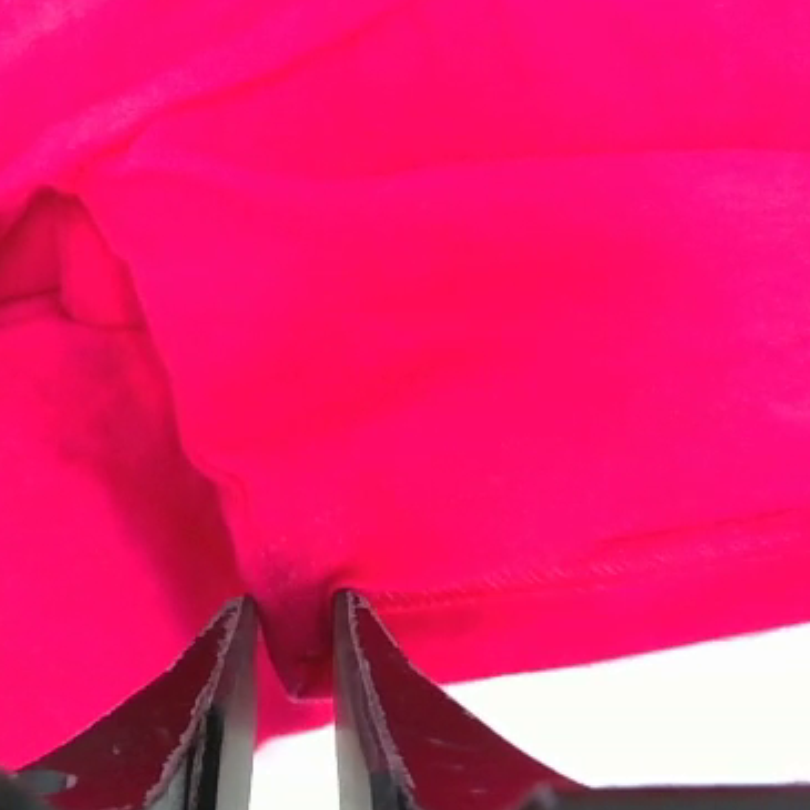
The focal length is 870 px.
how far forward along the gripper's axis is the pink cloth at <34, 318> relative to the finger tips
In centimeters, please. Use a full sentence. Moving straight along its axis, the tool tip reaches the level of the pink cloth at <34, 318> after 5.2 cm.
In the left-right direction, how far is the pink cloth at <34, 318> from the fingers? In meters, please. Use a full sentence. Relative to the jaws, the side-to-side position of the pink cloth at <34, 318> is 0.048 m left.
